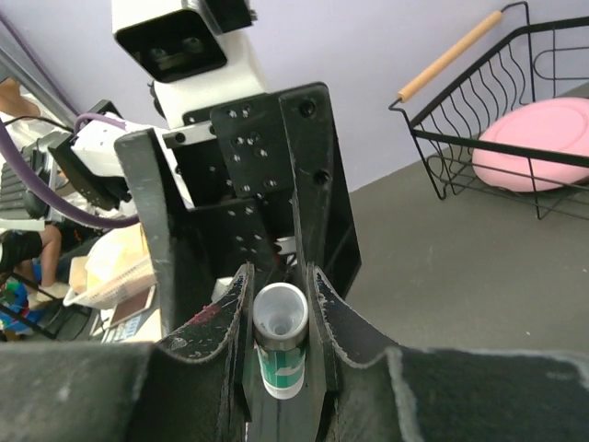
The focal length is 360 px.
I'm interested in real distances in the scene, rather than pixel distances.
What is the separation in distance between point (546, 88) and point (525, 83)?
1.43 inches

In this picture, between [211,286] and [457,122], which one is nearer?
[211,286]

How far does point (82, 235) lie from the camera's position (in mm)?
3156

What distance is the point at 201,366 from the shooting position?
0.133ft

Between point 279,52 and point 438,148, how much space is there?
0.356 m

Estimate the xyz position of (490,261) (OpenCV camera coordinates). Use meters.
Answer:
(0.279, 0.052, 0.508)

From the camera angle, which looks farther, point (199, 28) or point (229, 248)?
point (229, 248)

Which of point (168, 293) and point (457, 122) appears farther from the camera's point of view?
point (457, 122)

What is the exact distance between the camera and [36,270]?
9.023ft

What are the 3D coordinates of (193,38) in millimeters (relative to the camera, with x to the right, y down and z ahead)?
(-45, -83, 161)

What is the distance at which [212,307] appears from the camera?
0.098 metres

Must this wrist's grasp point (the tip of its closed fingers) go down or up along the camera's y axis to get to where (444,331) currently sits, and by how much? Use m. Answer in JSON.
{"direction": "down", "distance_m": 0.123}

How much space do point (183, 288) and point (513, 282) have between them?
0.455 m

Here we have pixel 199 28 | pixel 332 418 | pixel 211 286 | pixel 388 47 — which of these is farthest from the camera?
pixel 388 47

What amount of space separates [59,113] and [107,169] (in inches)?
15.89

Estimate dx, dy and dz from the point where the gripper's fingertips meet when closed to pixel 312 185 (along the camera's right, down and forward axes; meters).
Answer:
(0.012, -0.038, 0.016)

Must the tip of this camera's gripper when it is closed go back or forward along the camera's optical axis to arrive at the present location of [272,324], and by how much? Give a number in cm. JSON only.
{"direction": "back", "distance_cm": 3.1}

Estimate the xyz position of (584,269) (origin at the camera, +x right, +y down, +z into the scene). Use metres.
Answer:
(0.355, 0.055, 0.436)

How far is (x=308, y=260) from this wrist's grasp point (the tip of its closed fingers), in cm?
1.3

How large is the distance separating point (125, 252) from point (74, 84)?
45.7 centimetres

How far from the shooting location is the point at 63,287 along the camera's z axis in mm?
2750

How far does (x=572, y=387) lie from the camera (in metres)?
0.032

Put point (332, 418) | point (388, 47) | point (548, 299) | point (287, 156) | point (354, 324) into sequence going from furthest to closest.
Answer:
point (388, 47), point (548, 299), point (287, 156), point (354, 324), point (332, 418)

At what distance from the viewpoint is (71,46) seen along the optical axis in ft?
2.082

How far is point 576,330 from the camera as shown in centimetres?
40.0

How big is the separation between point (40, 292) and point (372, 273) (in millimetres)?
2936

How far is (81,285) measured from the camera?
3.192ft
